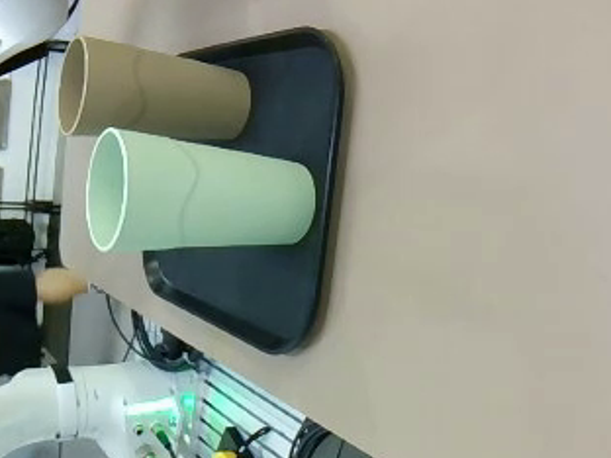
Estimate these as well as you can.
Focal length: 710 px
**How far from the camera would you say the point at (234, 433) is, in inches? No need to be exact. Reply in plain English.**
The z-distance from the camera to the point at (234, 433) is 35 in.

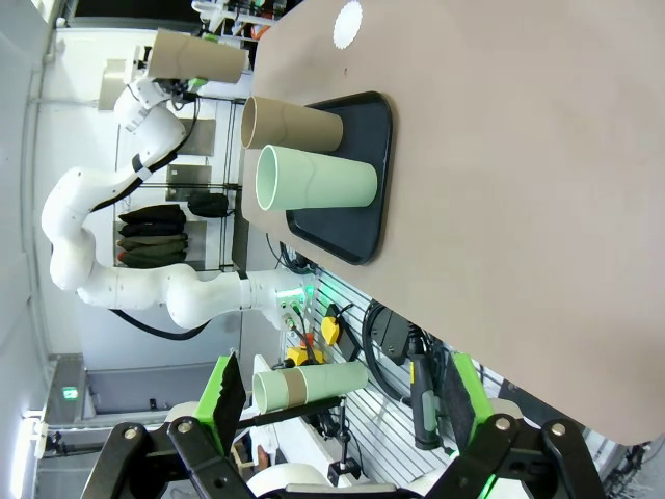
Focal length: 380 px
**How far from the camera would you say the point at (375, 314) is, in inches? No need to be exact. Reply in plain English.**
The z-distance from the camera to the point at (375, 314) is 30 in.

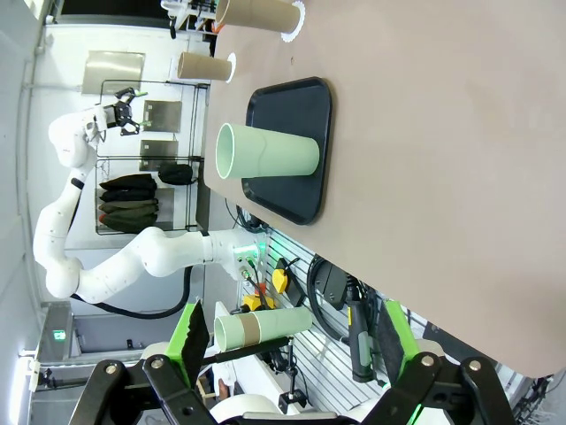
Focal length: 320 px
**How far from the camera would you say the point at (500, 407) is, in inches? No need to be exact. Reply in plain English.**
The z-distance from the camera to the point at (500, 407) is 3 in.

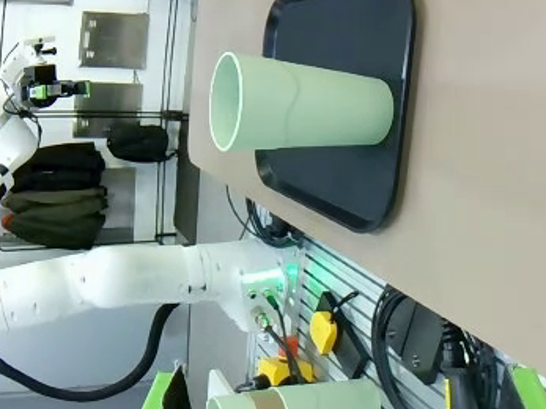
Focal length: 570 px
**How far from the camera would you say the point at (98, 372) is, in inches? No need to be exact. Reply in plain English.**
The z-distance from the camera to the point at (98, 372) is 187 in.

